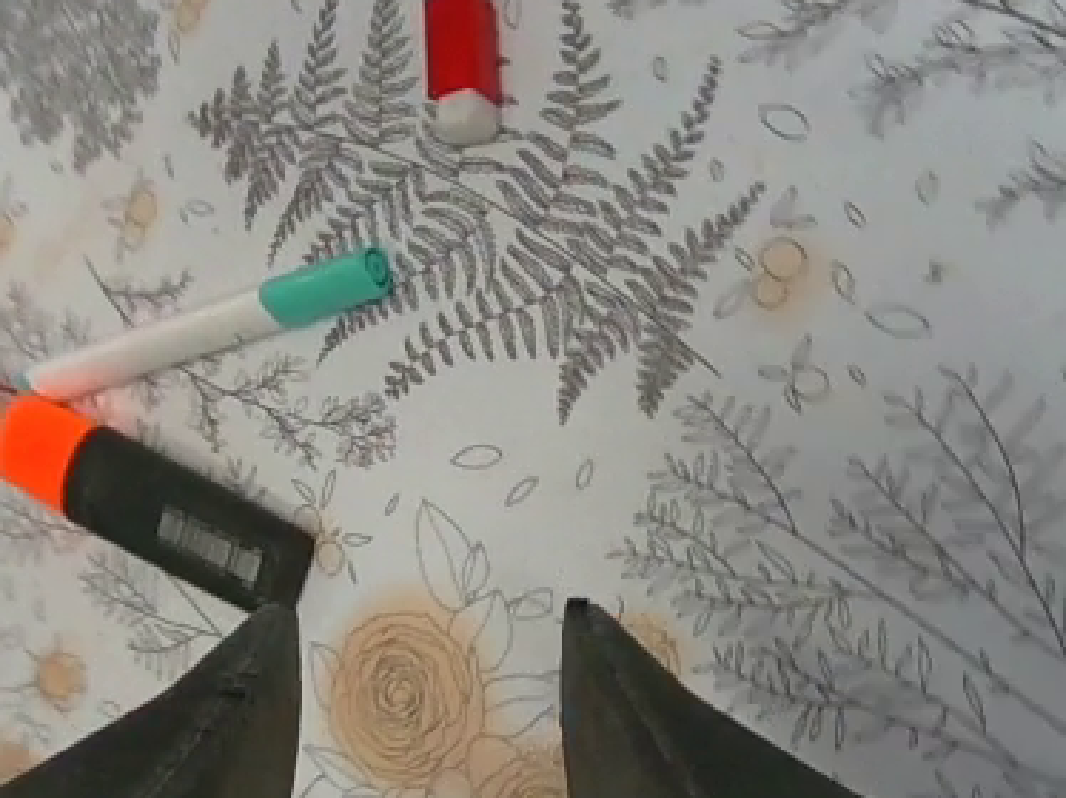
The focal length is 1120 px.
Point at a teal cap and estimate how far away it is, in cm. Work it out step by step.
Location: (314, 292)
Edges: (266, 309), (391, 268)
Size in the image = √((391 − 266)² + (309 − 268)²) = 132 px
Actual size ≈ 3.2 cm
Depth = focal length × actual size / size in the image = 1120 × 3.2 / 132 = 27.2 cm
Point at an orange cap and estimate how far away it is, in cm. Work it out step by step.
Location: (35, 434)
Edges: (23, 488), (53, 405)
Size in the image = √((53 − 23)² + (488 − 405)²) = 88 px
Actual size ≈ 2.4 cm
Depth = focal length × actual size / size in the image = 1120 × 2.4 / 88 = 30.5 cm
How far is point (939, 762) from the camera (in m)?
0.19
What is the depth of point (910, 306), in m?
0.20
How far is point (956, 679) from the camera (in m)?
0.19
